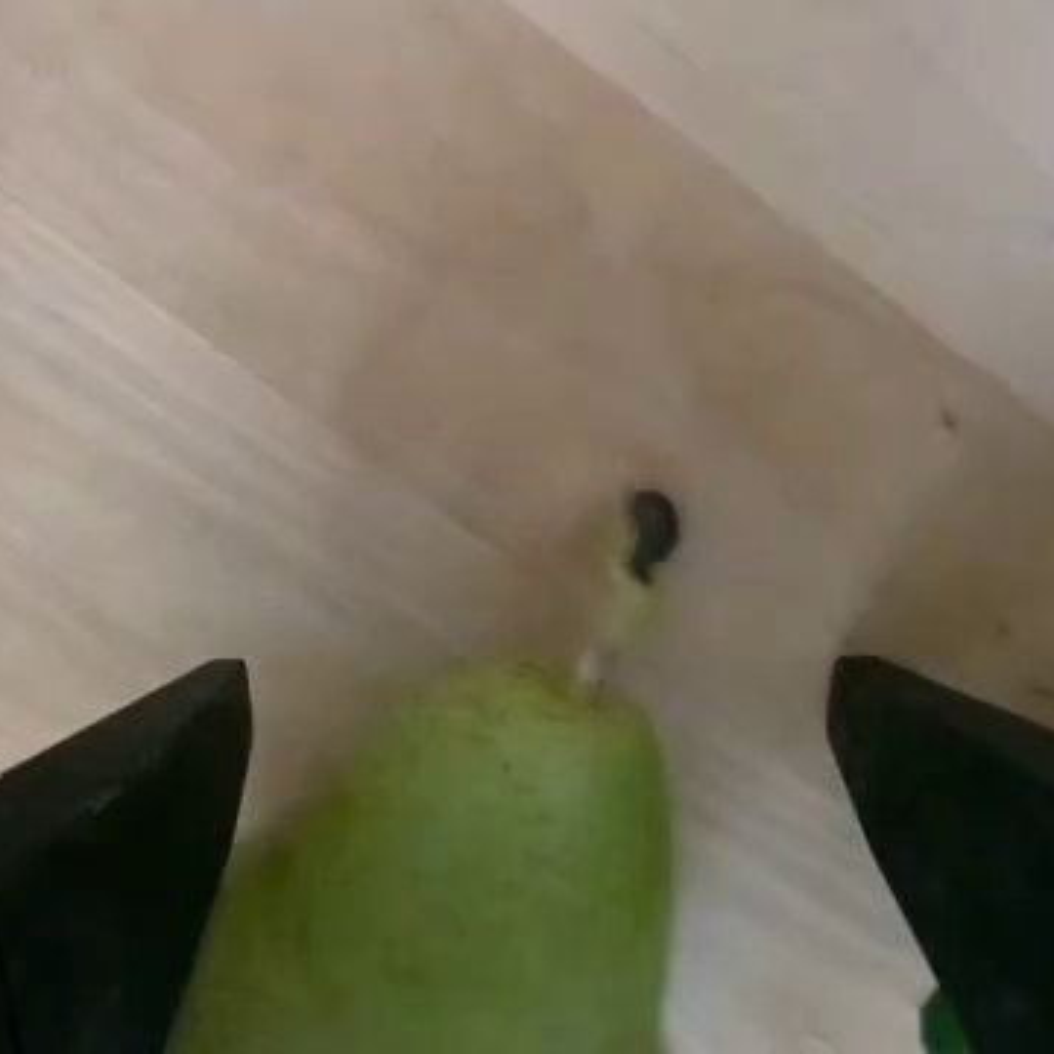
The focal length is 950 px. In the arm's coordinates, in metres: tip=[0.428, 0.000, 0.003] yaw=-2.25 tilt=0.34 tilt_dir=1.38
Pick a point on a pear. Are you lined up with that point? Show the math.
Pear: at (449, 850)
Where the gripper would land: (543, 692)
Offset right in the picture ≈ -0.003 m
Offset up in the picture ≈ 0.003 m
Picture right, in the arm's axes = (cos(yaw), sin(yaw)) = (cos(-2.25), sin(-2.25)) = (-0.628, -0.778)
Picture up, in the arm's axes = (-sin(yaw), cos(yaw)) = (0.778, -0.628)
Move = offset right · picture right + offset up · picture up = -0.003 · (-0.628, -0.778) + 0.003 · (0.778, -0.628) = (0.004, 0.000) m
Target = tip + move = (0.428, 0.000) + (0.004, 0.000) = (0.432, 0.000) m
Distance to move = √(0.004² + 0.000²) = 0.004 m
Lined up (within 0.02 m)? 0.004 < 0.02, so yes
